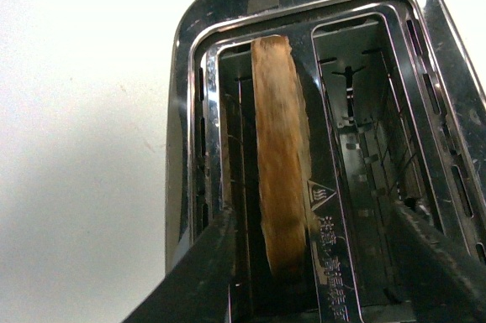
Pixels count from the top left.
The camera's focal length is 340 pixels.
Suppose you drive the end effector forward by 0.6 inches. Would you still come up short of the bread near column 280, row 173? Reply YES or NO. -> YES
